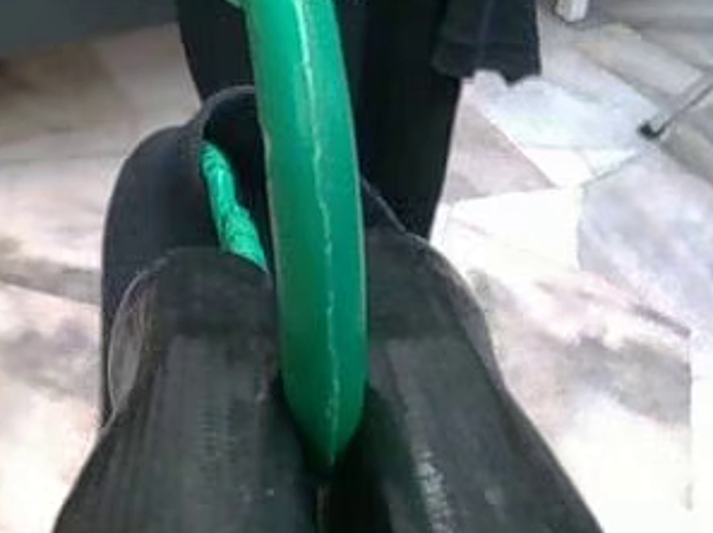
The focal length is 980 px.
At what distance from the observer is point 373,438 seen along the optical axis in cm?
6.4

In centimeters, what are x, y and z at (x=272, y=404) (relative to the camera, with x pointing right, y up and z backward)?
(-0.6, -0.9, -6.6)

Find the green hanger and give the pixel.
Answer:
(294, 174)

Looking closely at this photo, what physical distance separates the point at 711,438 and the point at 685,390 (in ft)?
0.225

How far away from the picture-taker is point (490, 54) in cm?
79.7

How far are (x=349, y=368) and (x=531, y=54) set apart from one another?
77.3cm

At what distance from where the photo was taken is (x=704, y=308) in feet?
4.118

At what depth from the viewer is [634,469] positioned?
1.068 meters

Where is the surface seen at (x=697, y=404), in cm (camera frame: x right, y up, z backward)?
(37.0, -15.2, -113.8)

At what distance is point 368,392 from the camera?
0.222 feet

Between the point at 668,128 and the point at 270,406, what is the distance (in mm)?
1579

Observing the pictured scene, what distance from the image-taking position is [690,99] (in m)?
1.479

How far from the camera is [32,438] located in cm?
105.4

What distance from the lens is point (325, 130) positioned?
0.205 ft
